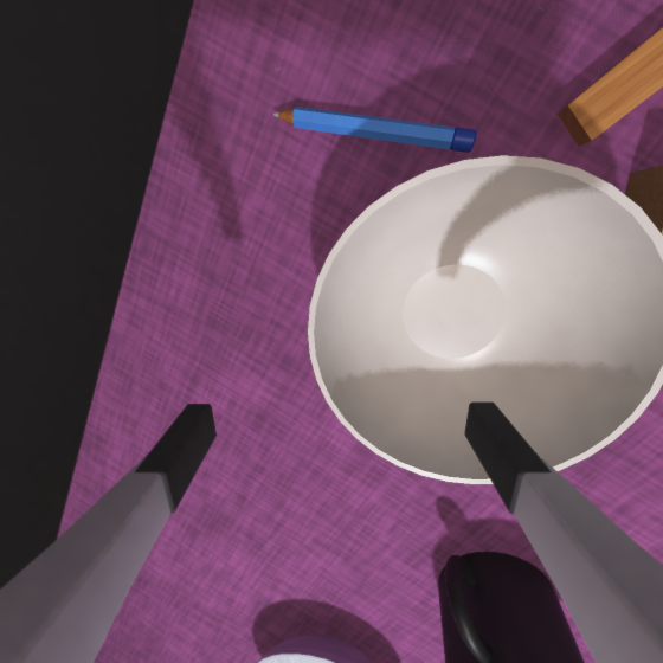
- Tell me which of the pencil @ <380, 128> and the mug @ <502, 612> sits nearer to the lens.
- the pencil
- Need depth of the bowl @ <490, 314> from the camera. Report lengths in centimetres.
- 18.7 cm
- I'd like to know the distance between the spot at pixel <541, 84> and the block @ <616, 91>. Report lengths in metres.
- 0.031 m
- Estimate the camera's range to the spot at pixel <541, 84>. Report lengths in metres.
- 0.153 m
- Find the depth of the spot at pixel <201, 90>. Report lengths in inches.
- 7.4 in
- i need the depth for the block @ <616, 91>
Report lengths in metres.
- 0.140 m
